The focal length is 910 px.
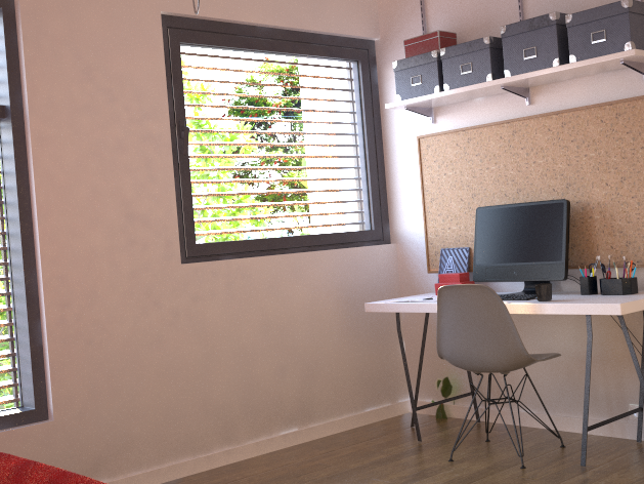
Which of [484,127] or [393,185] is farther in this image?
[393,185]

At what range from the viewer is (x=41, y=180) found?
13.8 ft

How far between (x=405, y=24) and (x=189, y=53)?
4.68 ft

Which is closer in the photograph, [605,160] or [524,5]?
[605,160]

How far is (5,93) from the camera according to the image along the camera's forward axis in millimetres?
4194

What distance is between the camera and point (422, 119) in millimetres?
5460

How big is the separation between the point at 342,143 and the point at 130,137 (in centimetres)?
149

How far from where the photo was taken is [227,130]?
196 inches

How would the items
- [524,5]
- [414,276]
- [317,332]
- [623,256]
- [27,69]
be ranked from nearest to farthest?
[27,69] < [623,256] < [524,5] < [317,332] < [414,276]

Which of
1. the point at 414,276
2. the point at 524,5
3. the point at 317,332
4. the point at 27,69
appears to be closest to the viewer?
the point at 27,69

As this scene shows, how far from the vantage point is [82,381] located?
4280 mm

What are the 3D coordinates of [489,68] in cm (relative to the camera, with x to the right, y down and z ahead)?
(88, -91, 469)

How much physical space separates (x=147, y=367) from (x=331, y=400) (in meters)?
1.23

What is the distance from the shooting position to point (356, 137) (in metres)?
5.61

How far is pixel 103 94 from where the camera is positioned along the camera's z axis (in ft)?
14.5

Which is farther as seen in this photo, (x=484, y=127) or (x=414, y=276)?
(x=414, y=276)

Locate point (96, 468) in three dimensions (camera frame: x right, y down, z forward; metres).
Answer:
(-1.05, 1.06, 4.30)

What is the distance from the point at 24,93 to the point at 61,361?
1.23 meters

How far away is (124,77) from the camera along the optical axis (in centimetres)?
449

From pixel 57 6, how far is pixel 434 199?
2341 millimetres

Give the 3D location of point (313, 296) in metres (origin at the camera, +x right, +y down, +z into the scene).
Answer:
(-0.05, 0.31, 5.22)

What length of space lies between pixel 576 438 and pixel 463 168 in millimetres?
1616

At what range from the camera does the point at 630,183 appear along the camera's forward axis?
4.39 meters
